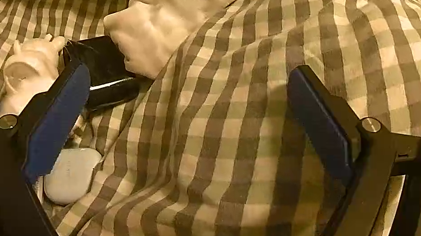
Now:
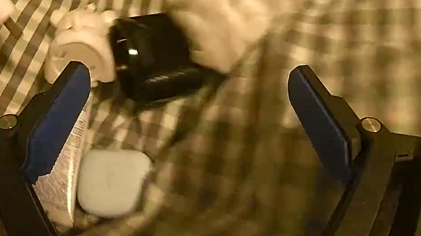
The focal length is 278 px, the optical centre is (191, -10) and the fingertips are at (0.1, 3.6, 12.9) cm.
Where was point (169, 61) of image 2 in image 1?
[112, 73]
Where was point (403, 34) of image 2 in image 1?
[289, 26]
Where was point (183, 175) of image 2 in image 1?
[122, 161]
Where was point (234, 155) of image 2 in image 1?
[159, 141]
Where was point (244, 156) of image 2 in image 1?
[164, 140]
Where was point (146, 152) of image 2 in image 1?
[98, 150]
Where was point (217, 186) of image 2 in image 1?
[147, 167]
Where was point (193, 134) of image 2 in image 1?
[128, 128]
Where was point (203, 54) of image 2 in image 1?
[132, 63]
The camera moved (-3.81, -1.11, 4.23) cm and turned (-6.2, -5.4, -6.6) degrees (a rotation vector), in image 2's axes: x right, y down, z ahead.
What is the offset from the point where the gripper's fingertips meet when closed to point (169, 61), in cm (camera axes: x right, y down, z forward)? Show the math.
Match in image 1: (112, 73)
Lens distortion: too large to triangulate
Estimated depth: about 18.0 cm
Right of the camera = (x - centre x) * depth / focal length = (169 - 191) * 18.0 / 278 = -1.4 cm
Down from the camera = (y - centre y) * depth / focal length = (61 - (-10)) * 18.0 / 278 = 4.6 cm
From the fingertips = (right, down, depth) - fingertips = (-1.4, 4.6, 18.0) - (0.1, 3.6, 12.9) = (-1.5, 1.0, 5.1) cm
Between the fingers? no
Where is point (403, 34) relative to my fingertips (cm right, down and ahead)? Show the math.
Match in image 1: (289, 26)
Lens distortion: too large to triangulate
Estimated depth: about 11.6 cm
Right of the camera: about 11.5 cm
Down from the camera: about 2.4 cm
From the fingertips = (right, down, depth) - fingertips = (11.5, 2.4, 11.6) - (0.1, 3.6, 12.9) = (11.4, -1.2, -1.3) cm
Between the fingers? no
